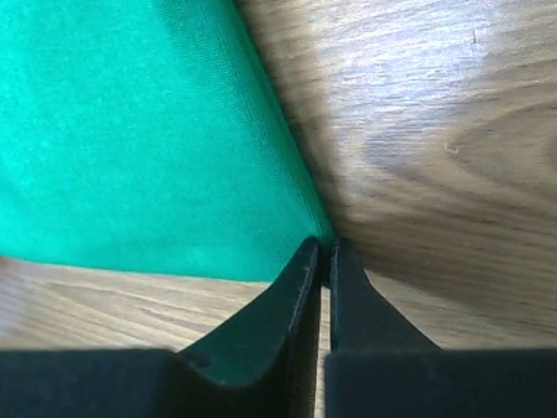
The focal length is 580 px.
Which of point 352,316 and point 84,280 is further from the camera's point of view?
point 84,280

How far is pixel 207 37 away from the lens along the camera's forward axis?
129 mm

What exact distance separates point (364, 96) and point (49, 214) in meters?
0.130

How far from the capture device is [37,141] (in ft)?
0.613

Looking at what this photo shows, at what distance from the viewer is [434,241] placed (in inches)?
5.18

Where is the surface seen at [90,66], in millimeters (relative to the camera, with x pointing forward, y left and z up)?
(155, 49, 37)

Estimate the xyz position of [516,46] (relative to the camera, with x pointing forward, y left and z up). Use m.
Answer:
(0.096, -0.042, 0.029)

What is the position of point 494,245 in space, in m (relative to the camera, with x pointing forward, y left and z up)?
(0.122, -0.047, -0.008)

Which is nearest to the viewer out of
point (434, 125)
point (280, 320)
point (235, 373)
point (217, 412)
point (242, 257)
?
point (217, 412)

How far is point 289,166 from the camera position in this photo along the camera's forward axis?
0.139 metres

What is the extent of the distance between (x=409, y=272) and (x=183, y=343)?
124 mm

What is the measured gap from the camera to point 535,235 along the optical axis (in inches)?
4.49

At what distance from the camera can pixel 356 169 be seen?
0.134m

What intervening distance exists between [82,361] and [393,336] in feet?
0.189

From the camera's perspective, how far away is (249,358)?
0.079 metres

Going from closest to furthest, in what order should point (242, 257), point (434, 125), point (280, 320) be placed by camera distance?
point (280, 320), point (434, 125), point (242, 257)

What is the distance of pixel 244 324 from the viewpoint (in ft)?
0.308

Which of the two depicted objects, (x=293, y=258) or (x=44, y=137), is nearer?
(x=293, y=258)

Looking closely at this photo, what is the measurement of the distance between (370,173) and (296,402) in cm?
6.0

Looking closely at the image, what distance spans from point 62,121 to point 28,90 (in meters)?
0.014

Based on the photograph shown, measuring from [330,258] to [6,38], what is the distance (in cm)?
11.0

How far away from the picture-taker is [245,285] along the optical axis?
0.618 ft

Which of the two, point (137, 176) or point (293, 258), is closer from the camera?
point (293, 258)
